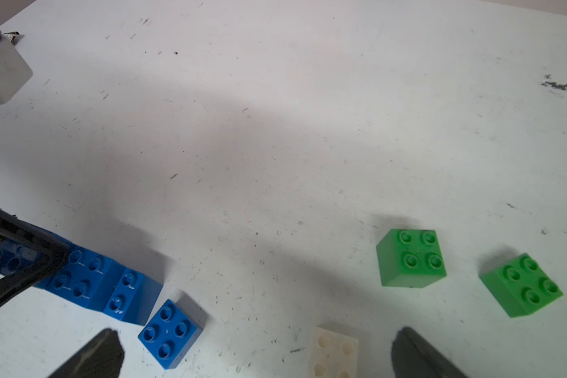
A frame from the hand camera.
Suppose the blue brick at (172,332) is pushed on its left side, camera view. Does it slide toward the blue cube at (84,282)? no
For the blue brick at (172,332) to have a larger x coordinate than the blue cube at (84,282), which way must the x-axis increase across the image: left or right? right
